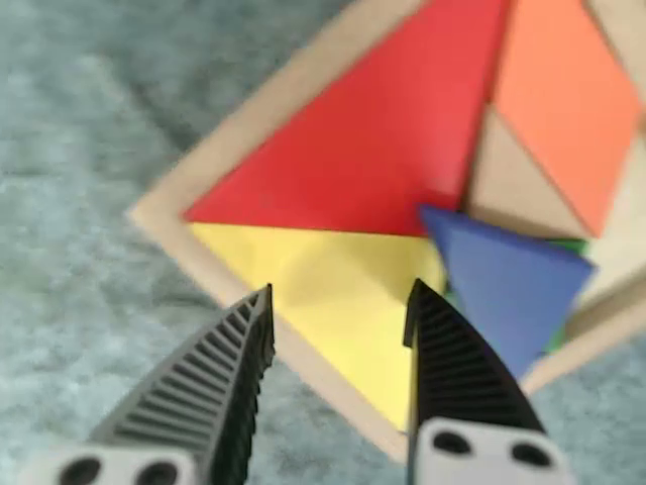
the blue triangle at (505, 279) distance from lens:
0.109 m.
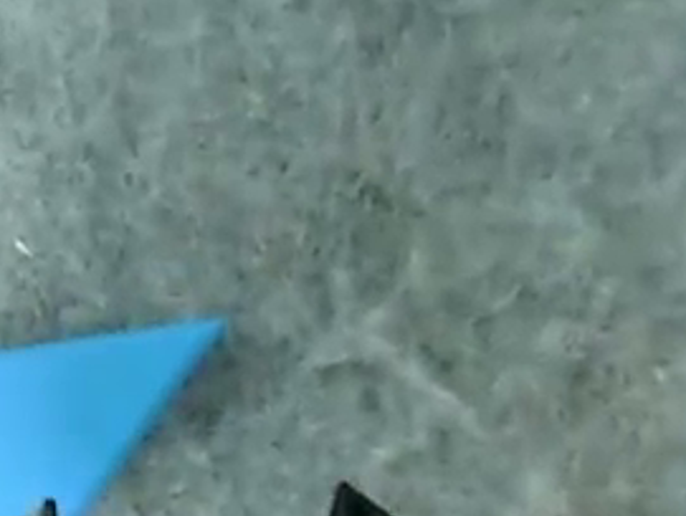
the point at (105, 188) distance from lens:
0.140 m.
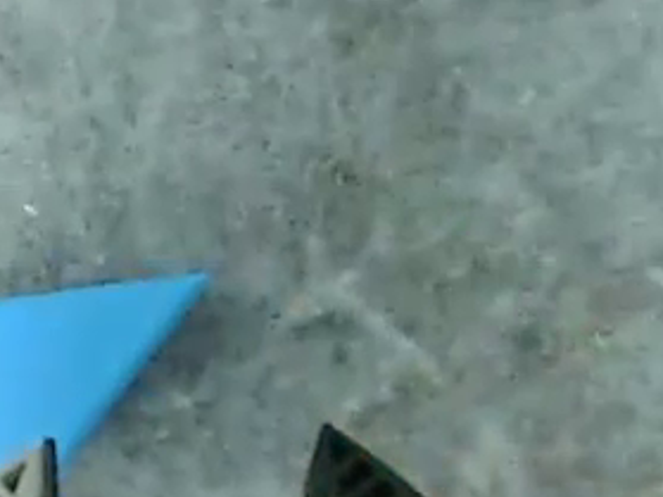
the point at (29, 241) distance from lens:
0.145 m.
